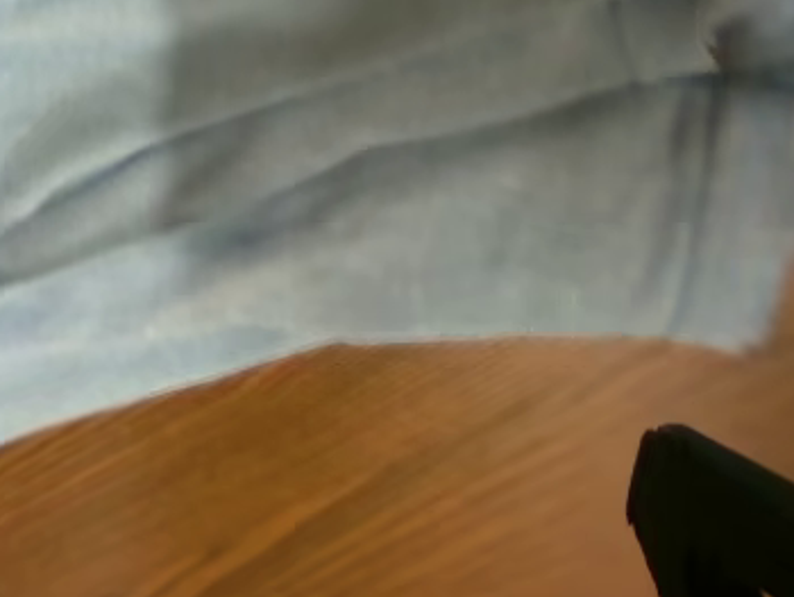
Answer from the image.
Query: Fingertips: closer than 200 mm to the shirt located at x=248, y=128? Answer yes or no.
Result: Yes
